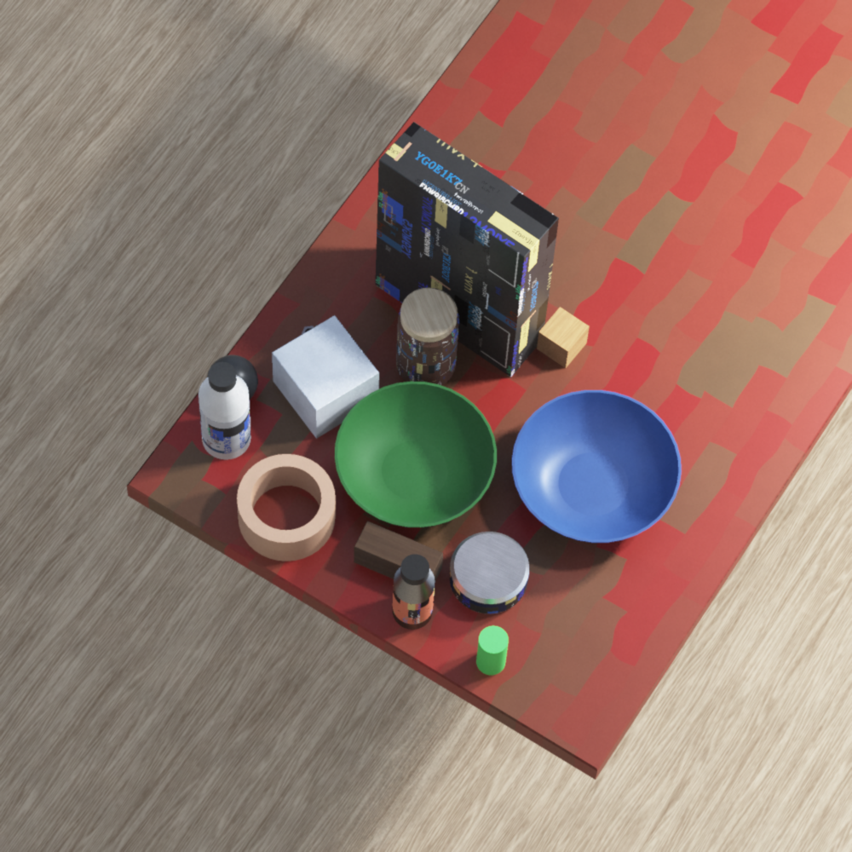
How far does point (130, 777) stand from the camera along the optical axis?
13.730ft

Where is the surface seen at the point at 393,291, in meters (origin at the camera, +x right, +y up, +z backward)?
(-0.037, 0.151, -3.500)

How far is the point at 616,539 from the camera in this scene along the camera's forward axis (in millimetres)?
3327

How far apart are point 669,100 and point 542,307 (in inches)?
14.85

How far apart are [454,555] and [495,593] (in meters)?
0.062

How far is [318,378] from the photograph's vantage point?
338.4cm

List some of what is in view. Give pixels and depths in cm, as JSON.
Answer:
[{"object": "block", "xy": [391, 551], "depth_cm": 332.4}, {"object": "can", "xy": [489, 572], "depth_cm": 332.3}]

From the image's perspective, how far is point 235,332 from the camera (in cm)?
449.3

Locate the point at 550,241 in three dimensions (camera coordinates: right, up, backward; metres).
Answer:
(0.132, 0.195, -3.277)

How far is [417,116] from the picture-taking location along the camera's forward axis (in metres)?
3.619

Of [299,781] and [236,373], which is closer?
[236,373]

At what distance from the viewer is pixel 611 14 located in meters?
3.691

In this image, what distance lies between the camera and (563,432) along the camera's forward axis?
3.422m

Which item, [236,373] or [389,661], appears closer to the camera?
[236,373]

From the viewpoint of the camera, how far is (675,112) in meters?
3.632

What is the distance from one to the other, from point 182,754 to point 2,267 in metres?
0.806

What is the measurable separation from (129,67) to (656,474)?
5.200 feet
